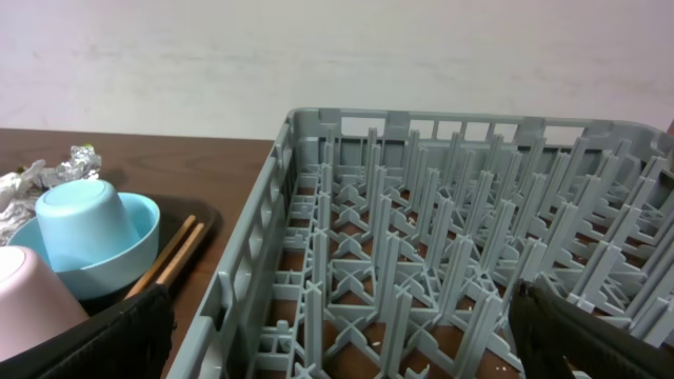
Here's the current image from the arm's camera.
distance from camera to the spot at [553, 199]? The spot at [553, 199] sits 42.3 centimetres from the camera.
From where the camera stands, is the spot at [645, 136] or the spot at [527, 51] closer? Comparing the spot at [645, 136] with the spot at [527, 51], the nearer to the camera is the spot at [645, 136].
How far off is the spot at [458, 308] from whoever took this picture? From where the picture was taken, the spot at [458, 308] is about 29.3 centimetres away.
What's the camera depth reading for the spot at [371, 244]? From the lens, the spot at [371, 244] is about 36.9 centimetres away.
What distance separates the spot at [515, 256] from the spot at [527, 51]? As the crow flies, the spot at [515, 256] to the spot at [527, 51] is 35.0 centimetres.
